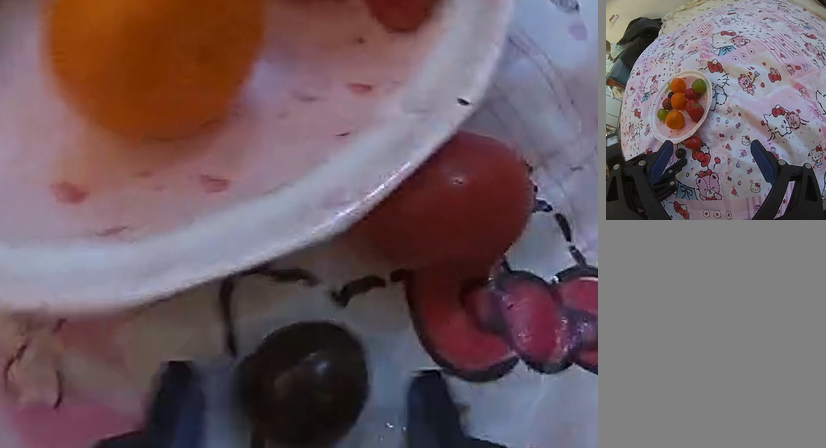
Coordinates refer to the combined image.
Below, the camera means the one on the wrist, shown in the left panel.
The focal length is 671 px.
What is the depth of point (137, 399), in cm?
12.0
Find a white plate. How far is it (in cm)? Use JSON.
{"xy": [37, 237], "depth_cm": 11.7}
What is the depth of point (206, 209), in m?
0.122
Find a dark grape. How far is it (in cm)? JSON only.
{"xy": [303, 386], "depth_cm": 11.8}
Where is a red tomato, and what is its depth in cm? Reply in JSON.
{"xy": [450, 201], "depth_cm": 12.3}
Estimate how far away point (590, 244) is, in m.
0.138
